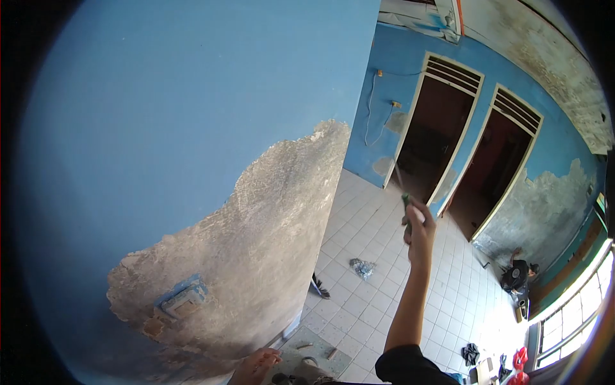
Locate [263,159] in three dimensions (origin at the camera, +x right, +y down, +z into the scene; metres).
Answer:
(-0.086, -0.056, 0.301)

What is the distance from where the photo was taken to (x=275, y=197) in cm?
37.9

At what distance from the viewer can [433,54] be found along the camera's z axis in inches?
74.63

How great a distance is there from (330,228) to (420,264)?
2.182 metres

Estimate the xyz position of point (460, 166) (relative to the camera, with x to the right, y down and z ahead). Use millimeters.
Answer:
(2063, -413, 2310)

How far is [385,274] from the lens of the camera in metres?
1.999

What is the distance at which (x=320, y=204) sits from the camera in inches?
22.12

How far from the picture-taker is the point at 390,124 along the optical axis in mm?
2784

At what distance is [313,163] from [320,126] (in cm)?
8.4

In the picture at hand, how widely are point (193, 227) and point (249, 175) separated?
0.389 feet

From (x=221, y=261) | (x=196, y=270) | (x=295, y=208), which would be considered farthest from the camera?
(x=295, y=208)

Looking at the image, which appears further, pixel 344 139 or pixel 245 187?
pixel 344 139

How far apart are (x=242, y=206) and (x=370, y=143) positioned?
2992mm

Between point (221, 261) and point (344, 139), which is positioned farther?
point (344, 139)

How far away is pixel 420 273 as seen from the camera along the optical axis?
0.317 m

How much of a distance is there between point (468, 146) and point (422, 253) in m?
2.740

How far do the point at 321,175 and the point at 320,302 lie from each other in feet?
5.264

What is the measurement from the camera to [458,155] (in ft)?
7.574

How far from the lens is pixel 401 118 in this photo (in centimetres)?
271.6

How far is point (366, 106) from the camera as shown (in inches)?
114.00

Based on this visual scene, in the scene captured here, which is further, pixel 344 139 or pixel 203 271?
pixel 344 139

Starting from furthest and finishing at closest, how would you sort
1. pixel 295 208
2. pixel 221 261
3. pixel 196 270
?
1. pixel 295 208
2. pixel 221 261
3. pixel 196 270

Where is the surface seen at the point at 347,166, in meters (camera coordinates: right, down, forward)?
(0.526, -0.511, 3.493)
